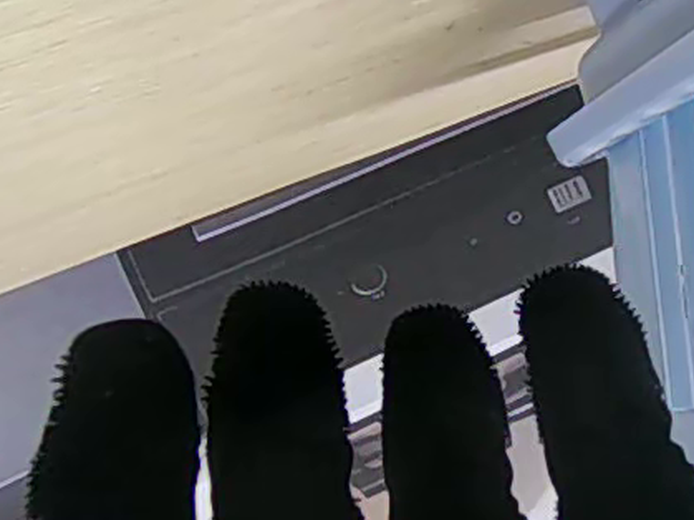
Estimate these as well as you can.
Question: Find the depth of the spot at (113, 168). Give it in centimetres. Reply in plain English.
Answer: The spot at (113, 168) sits about 34.6cm away.

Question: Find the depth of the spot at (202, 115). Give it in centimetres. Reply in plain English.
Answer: The spot at (202, 115) sits about 32.8cm away.

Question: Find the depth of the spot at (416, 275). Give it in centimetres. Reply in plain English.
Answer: The spot at (416, 275) sits about 55.4cm away.

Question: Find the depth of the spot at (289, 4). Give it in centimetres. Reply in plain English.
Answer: The spot at (289, 4) sits about 26.3cm away.

